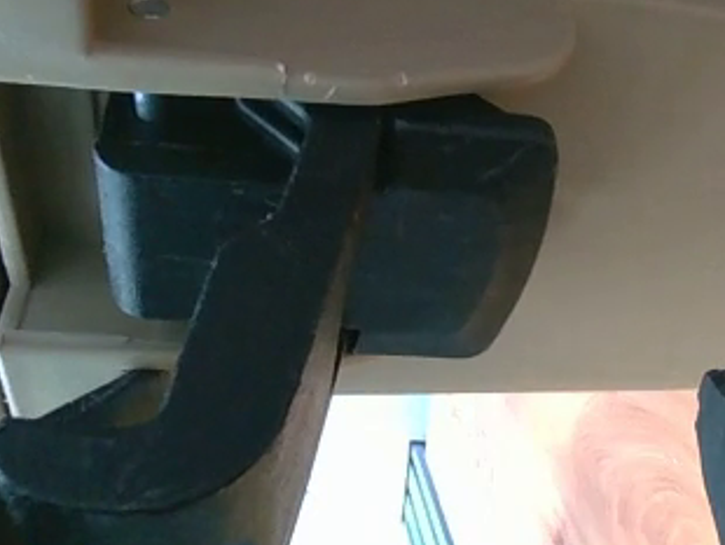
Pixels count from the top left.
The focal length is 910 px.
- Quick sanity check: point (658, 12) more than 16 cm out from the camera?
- No
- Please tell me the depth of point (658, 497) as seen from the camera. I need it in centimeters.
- The depth is 29.8 cm.
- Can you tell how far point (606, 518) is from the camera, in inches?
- Its depth is about 13.5 in.
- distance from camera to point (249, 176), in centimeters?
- Maybe 11.6 cm.
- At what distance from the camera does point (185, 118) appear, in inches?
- 4.7 in from the camera.
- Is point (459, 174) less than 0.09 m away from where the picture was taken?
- No
